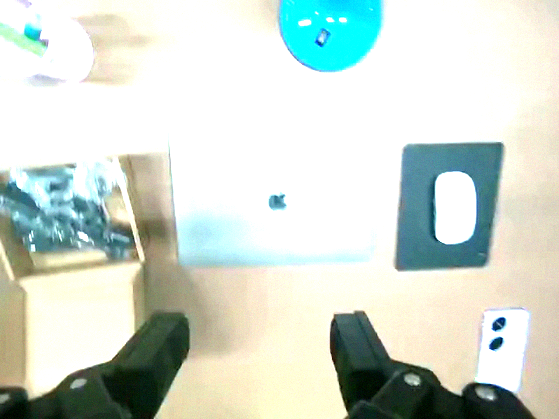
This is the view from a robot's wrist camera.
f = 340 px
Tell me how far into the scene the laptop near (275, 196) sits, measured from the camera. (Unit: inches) Around 20.2 inches.
